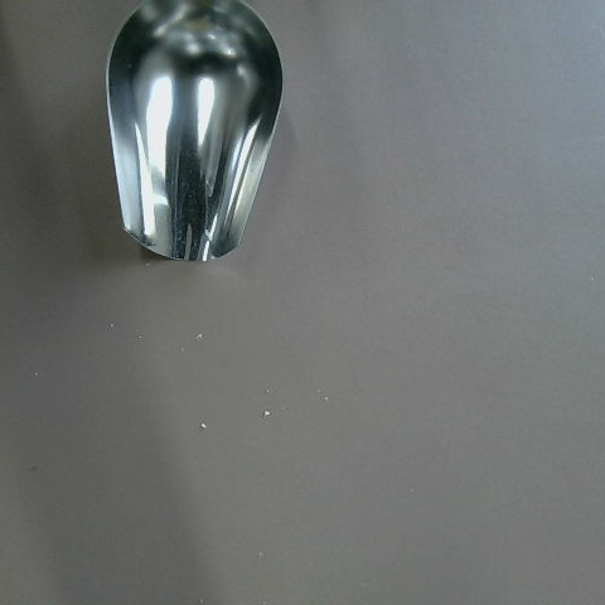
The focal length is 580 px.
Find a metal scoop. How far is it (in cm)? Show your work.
Location: (194, 120)
Endpoints: (110, 131), (274, 131)
Apparent span = 274 − 110 = 164 px
True span ≈ 9.1 cm
Depth = focal length × true span / apparent span = 580 × 9.1 / 164 = 32.2 cm
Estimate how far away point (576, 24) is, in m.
0.365
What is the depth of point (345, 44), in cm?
35.9
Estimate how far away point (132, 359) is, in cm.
35.7
